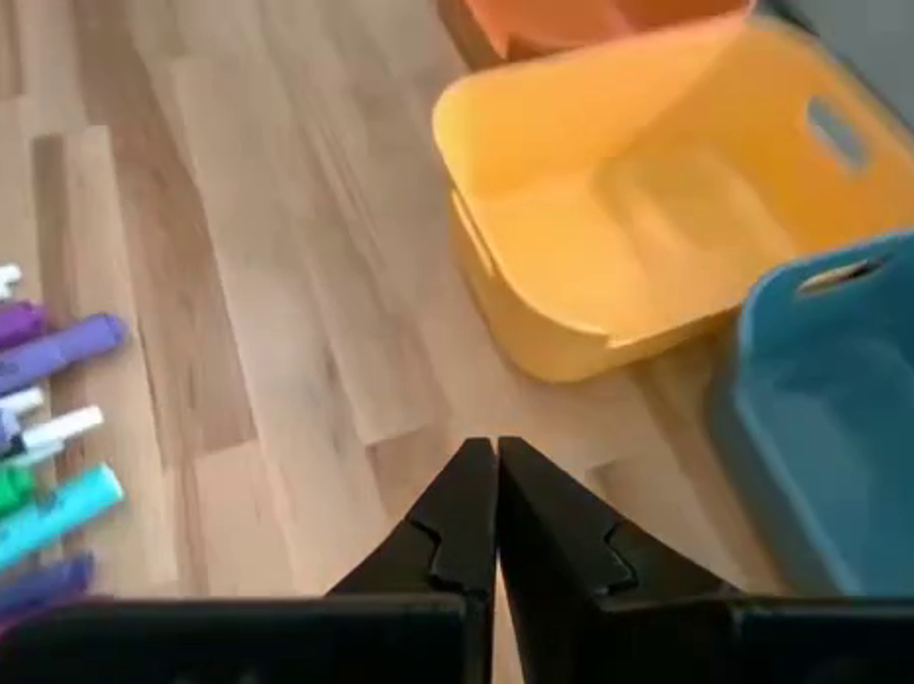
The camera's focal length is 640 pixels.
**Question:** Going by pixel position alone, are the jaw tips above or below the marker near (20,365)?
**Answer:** Below.

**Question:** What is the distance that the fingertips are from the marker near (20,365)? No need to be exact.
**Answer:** Approximately 27 cm.

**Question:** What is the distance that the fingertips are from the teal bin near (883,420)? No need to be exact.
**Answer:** Approximately 28 cm.

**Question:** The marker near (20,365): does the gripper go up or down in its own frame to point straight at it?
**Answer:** Down.

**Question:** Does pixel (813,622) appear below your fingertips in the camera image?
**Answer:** Yes.

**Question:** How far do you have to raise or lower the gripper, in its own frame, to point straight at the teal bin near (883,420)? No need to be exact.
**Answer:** Down by 8 cm.

